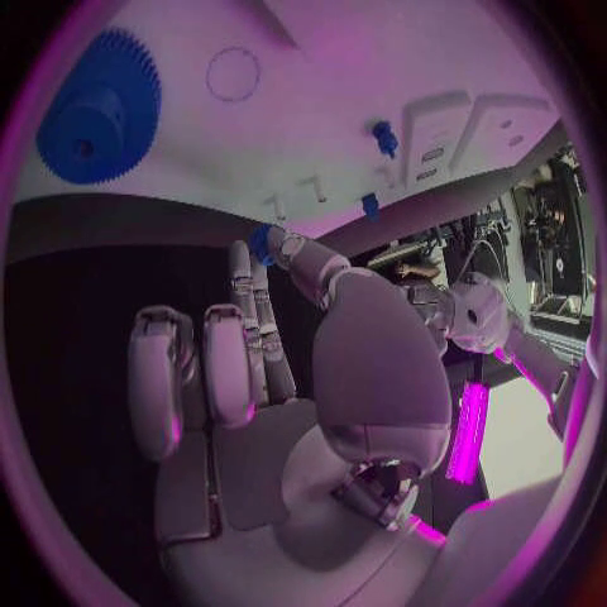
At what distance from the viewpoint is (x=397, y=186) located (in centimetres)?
17.6

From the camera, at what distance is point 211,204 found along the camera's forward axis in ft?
0.403

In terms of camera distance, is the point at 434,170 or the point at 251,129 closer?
the point at 251,129

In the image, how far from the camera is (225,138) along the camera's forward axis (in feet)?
0.243

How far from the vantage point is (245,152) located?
0.089 metres

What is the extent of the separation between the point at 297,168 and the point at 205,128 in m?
0.076

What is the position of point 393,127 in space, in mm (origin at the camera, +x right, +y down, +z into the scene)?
(70, -105, 88)

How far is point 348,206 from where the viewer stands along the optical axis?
21.0 cm

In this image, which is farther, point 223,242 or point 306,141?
point 223,242

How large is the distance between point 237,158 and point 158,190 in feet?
0.189

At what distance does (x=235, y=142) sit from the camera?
7.9 cm

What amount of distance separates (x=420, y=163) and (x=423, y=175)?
3.1 centimetres

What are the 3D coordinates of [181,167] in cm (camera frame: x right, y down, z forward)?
(-7.3, -6.7, 7.7)

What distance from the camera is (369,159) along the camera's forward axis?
0.408ft

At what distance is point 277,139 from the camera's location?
0.289 ft

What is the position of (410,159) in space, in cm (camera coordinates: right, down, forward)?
(10.3, -10.7, 11.7)

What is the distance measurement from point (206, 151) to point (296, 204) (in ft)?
0.364

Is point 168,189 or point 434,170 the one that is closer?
point 168,189

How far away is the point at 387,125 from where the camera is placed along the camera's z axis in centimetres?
8.6

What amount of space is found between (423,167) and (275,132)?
0.154 metres
